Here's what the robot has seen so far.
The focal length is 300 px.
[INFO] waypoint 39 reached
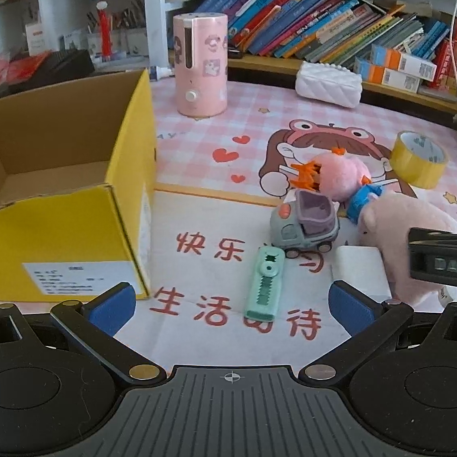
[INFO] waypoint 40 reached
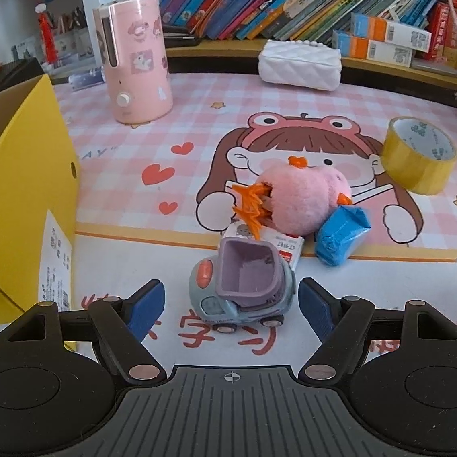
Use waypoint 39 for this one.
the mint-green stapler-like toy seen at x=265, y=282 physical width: 2.4 cm
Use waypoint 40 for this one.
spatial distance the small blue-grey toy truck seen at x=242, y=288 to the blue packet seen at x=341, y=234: 7.9 cm
